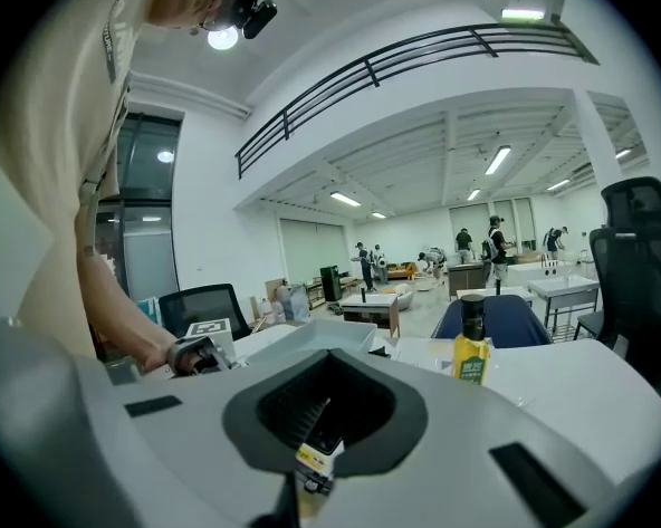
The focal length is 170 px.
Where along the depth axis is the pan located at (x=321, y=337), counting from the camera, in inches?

14.8 inches

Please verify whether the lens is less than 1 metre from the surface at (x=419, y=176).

No

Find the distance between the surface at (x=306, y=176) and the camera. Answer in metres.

2.882 metres

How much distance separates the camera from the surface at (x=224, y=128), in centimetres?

275.8 centimetres

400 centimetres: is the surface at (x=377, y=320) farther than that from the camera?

No

